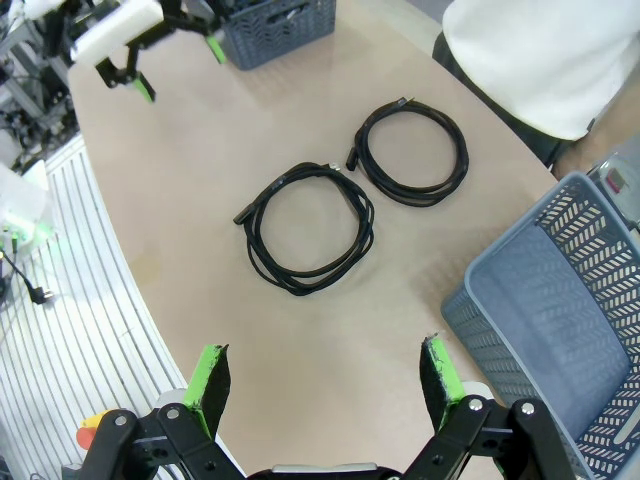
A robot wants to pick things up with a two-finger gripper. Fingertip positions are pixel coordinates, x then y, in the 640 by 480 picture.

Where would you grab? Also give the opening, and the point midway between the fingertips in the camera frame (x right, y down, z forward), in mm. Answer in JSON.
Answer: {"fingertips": [[350, 130], [376, 137]], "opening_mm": 39, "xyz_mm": [62, -164, 505]}

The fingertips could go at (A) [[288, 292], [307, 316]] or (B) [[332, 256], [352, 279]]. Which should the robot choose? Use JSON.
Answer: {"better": "B", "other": "slips"}

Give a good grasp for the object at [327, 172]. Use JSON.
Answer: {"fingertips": [[317, 253], [360, 287]]}

